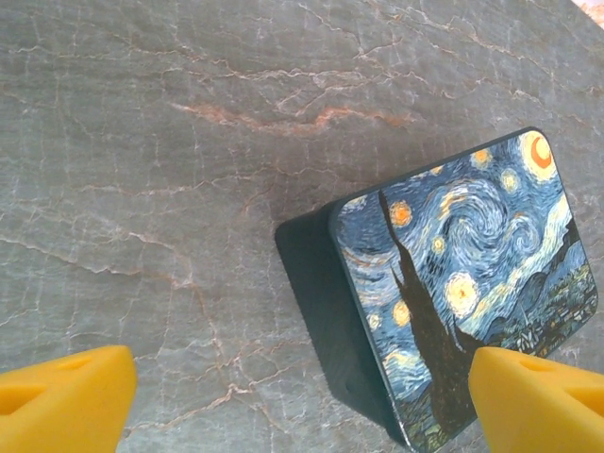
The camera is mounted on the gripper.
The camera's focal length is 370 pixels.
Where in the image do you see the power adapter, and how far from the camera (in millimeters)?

I can't find the power adapter in this picture.

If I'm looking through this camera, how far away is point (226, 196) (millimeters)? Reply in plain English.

Looks like 222 mm.

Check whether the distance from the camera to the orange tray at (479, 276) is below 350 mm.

I don't see the orange tray anywhere in the frame.

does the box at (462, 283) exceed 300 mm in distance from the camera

No.

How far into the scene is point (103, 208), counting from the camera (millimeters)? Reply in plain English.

Approximately 194 mm.

